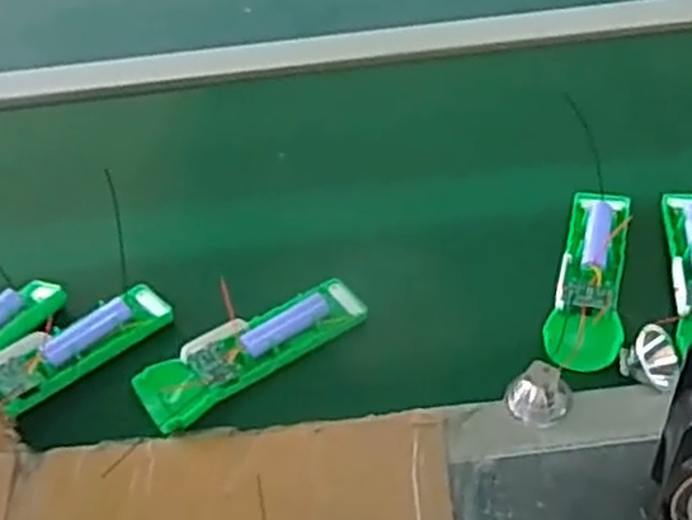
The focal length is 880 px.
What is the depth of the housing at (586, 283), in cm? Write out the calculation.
Opposite edges: (590, 194), (580, 374)
True span: about 13.0 cm
Span in pixels = sqrt((590 - 580)^2 + (374 - 194)^2) = 180 px
Depth = focal length * true span / span in pixels = 880 * 13.0 / 180 = 63.6 cm
